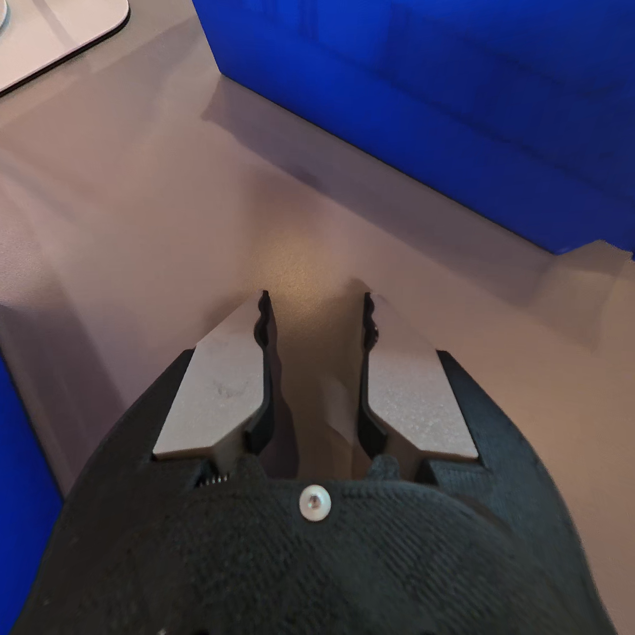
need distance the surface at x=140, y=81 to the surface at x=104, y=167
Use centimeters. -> 7.7 cm
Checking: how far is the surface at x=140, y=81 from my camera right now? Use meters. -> 0.195 m
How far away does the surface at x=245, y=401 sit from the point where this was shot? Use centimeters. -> 7.4 cm
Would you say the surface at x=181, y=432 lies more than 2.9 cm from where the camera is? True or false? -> True
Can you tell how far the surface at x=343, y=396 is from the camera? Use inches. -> 5.6 in
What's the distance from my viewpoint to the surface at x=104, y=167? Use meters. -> 0.176 m
